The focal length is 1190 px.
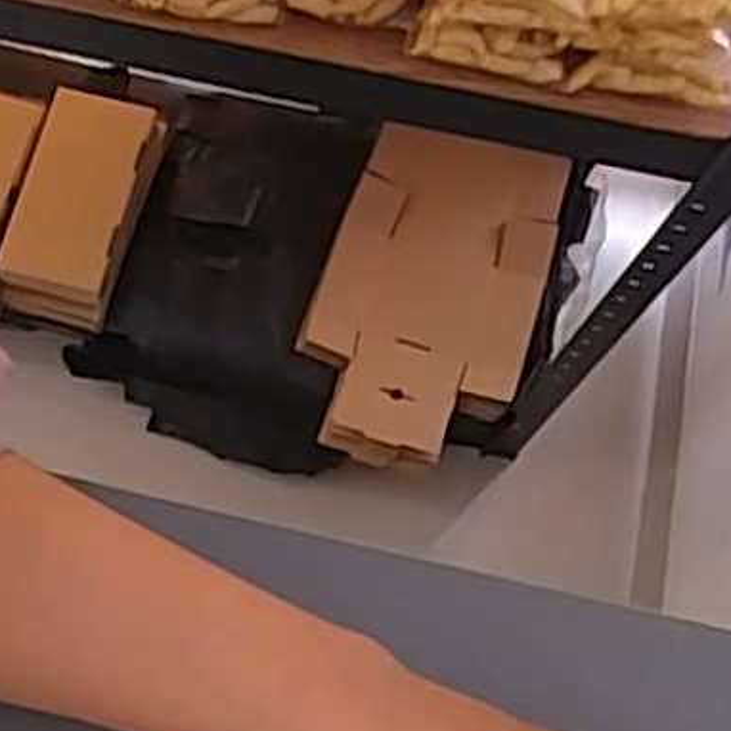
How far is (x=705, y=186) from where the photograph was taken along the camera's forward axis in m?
0.745

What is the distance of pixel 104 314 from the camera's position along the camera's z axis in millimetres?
1174

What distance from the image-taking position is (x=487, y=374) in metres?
1.198

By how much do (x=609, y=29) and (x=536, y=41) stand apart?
45 millimetres

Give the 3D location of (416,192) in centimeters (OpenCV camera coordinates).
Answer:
(5.0, -18.3, 125.6)

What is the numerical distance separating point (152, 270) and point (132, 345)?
0.081 m

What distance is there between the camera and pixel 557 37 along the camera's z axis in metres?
0.660

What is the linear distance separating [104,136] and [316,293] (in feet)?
0.881

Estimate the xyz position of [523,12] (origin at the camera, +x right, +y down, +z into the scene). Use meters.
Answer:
(0.081, -0.186, 0.633)

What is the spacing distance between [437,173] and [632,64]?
0.583 m

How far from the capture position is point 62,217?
1.137 meters

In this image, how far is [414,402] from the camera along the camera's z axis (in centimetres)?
118.4

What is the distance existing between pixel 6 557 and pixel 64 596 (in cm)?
2.0

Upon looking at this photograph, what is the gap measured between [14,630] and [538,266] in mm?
982

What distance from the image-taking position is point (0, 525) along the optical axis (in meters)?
0.317

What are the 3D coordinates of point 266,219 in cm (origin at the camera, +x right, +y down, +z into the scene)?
(-10.7, -15.5, 124.8)

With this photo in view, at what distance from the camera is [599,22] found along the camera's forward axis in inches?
25.11

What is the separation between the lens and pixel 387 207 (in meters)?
1.252
